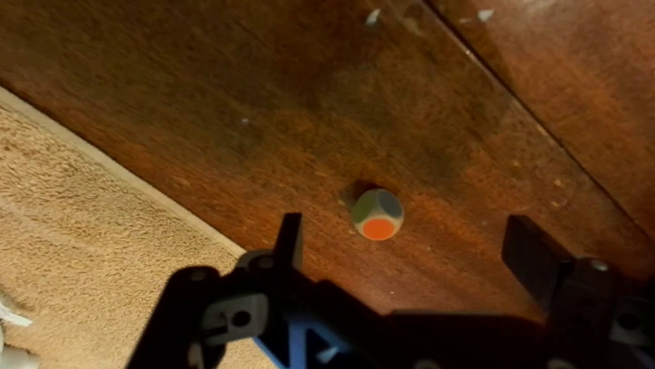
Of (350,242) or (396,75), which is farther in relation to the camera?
(350,242)

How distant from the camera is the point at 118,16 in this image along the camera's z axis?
0.144 meters

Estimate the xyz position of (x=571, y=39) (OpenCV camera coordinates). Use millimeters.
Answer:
(91, -54, 140)

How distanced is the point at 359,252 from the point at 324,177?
0.066 metres

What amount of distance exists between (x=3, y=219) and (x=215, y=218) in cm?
12.3

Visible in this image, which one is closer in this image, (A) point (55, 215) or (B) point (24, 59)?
(B) point (24, 59)

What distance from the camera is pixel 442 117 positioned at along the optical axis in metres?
0.166

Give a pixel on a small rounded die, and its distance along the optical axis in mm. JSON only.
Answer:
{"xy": [379, 214], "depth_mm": 181}

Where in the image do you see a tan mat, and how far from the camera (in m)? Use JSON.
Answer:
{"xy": [91, 245], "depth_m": 0.236}

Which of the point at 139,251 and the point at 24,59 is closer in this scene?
the point at 24,59

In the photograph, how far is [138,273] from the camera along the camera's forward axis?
10.13 inches

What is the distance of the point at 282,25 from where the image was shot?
14.3cm

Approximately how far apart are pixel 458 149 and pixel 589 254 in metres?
0.121

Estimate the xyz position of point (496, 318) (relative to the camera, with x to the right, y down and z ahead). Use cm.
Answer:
(4.2, 3.4, 9.4)

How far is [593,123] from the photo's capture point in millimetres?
163

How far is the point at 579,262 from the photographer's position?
0.118m

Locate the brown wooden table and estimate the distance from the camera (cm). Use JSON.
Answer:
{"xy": [328, 127], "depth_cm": 17.3}

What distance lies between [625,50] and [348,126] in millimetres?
110

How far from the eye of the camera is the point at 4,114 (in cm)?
17.3

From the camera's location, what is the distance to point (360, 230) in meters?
0.189
